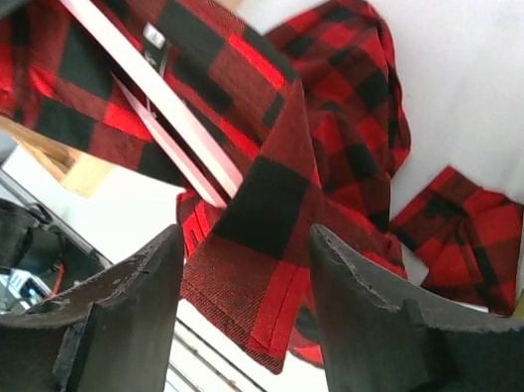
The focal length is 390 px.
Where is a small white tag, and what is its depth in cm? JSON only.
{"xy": [151, 33], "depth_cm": 20.4}
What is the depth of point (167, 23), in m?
0.196
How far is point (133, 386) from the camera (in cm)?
8.3
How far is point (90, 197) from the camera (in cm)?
60.0
